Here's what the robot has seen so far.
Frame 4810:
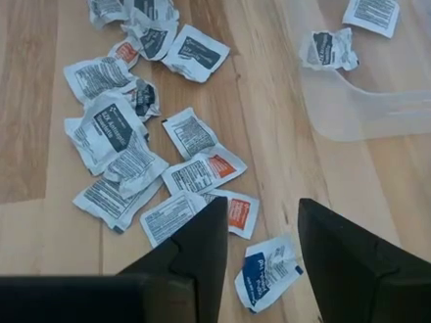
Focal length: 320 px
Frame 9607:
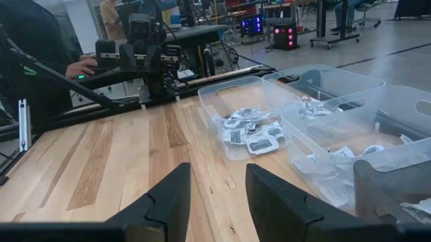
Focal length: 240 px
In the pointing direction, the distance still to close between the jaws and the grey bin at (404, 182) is 0.118 meters.
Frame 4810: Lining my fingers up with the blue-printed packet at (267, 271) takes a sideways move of 0.014 meters right.
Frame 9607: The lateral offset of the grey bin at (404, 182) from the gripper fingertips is 0.205 meters right.
